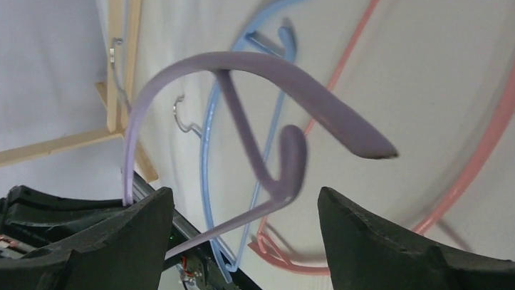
The sideways correction needed to align the end effector with the metal hook at x=192, y=127 is 7.8 cm to the left.
The forward distance from the fingertips along the gripper's pointing direction to the metal hook at x=192, y=127 is 22.6 cm.
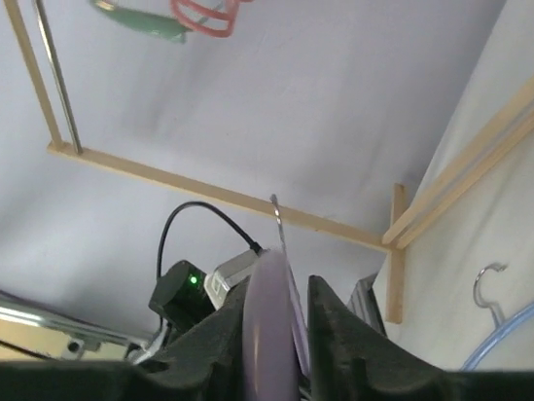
The sideways correction needed to align the end effector with the metal hook at x=495, y=267 is 23.2 cm to the right.
The forward distance from the fingertips along the gripper's pointing direction to the metal hook at x=495, y=267 is 18.1 cm.
